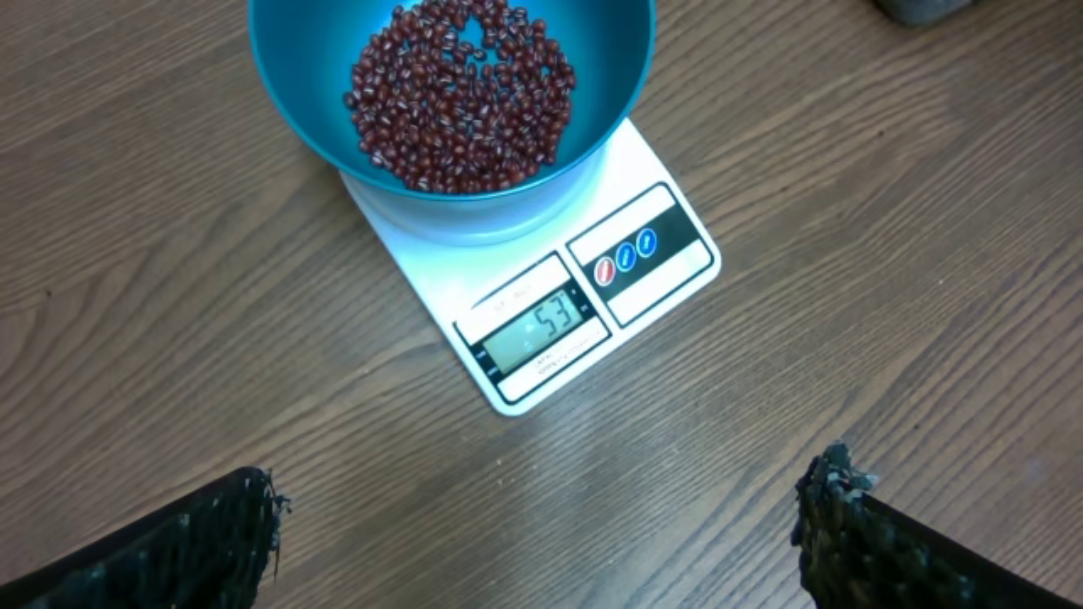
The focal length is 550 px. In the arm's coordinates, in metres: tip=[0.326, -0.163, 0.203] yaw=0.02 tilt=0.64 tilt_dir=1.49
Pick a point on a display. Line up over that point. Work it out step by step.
Display: pixel (547, 322)
Where the gripper would land: (514, 436)
Error right in the image ~ 0.016 m
Error up in the image ~ 0.061 m
Image right, in the arm's axes = (cos(yaw), sin(yaw)) = (cos(0.02), sin(0.02)) = (1.000, 0.020)
Image up, in the arm's axes = (-sin(yaw), cos(yaw)) = (-0.020, 1.000)
Move = error right * image right + error up * image up = 0.016 * (1.000, 0.020) + 0.061 * (-0.020, 1.000) = (0.015, 0.061) m
New position = tip + move = (0.326, -0.163) + (0.015, 0.061) = (0.341, -0.102) m
Length of the move = sqrt(0.015**2 + 0.061**2) = 0.063 m
Lined up already (within 0.02 m)? 0.063 >= 0.02, so no
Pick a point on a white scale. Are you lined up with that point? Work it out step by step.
White scale: pixel (547, 273)
Where the gripper would land: (514, 436)
Error right in the image ~ 0.016 m
Error up in the image ~ 0.086 m
Image right, in the arm's axes = (cos(yaw), sin(yaw)) = (cos(0.02), sin(0.02)) = (1.000, 0.020)
Image up, in the arm's axes = (-sin(yaw), cos(yaw)) = (-0.020, 1.000)
Move = error right * image right + error up * image up = 0.016 * (1.000, 0.020) + 0.086 * (-0.020, 1.000) = (0.014, 0.086) m
New position = tip + move = (0.326, -0.163) + (0.014, 0.086) = (0.340, -0.077) m
Length of the move = sqrt(0.014**2 + 0.086**2) = 0.087 m
Lined up (within 0.02 m)? 0.087 >= 0.02, so no
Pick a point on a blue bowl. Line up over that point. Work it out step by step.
Blue bowl: pixel (310, 32)
Where the gripper would land: (514, 436)
Error right in the image ~ -0.098 m
Error up in the image ~ 0.185 m
Image right, in the arm's axes = (cos(yaw), sin(yaw)) = (cos(0.02), sin(0.02)) = (1.000, 0.020)
Image up, in the arm's axes = (-sin(yaw), cos(yaw)) = (-0.020, 1.000)
Move = error right * image right + error up * image up = -0.098 * (1.000, 0.020) + 0.185 * (-0.020, 1.000) = (-0.102, 0.183) m
New position = tip + move = (0.326, -0.163) + (-0.102, 0.183) = (0.224, 0.020) m
Length of the move = sqrt((-0.102)**2 + 0.183**2) = 0.210 m
Lined up already (within 0.02 m)? 0.210 >= 0.02, so no
